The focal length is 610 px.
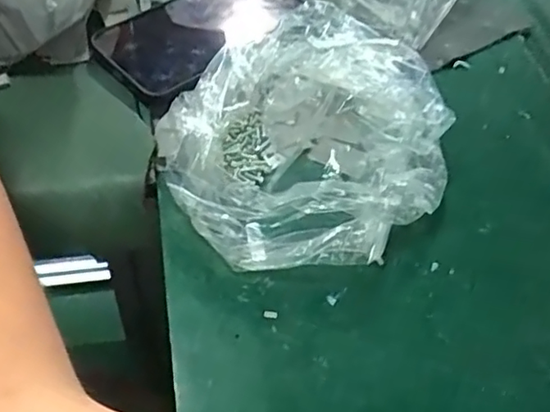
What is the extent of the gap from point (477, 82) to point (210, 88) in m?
0.195

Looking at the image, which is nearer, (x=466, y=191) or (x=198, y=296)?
(x=198, y=296)

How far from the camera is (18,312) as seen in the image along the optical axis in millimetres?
228

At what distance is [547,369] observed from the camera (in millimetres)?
305

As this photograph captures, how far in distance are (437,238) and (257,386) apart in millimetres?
135

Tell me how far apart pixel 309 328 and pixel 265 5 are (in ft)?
0.886

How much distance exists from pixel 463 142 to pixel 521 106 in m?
0.063

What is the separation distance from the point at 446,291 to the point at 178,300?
144 mm

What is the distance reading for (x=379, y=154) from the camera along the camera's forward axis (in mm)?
347

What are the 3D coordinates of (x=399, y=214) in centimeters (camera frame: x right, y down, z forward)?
(6.8, 0.5, 33.3)

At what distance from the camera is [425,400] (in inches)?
11.37

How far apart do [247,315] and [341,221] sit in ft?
0.227

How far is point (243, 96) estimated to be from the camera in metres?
0.365

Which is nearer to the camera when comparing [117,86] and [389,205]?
[389,205]

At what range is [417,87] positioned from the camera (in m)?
0.353

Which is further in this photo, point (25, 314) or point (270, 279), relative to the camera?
point (270, 279)

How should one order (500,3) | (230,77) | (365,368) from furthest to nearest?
(500,3)
(230,77)
(365,368)

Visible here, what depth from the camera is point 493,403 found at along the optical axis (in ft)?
0.957

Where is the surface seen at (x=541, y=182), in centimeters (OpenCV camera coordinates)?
(17.3, -1.5, 39.6)

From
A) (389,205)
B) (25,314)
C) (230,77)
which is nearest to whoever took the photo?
(25,314)

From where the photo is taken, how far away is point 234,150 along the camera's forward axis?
1.171ft

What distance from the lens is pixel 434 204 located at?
0.351m

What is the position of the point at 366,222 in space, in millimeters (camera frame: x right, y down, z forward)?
(49, 9, 324)
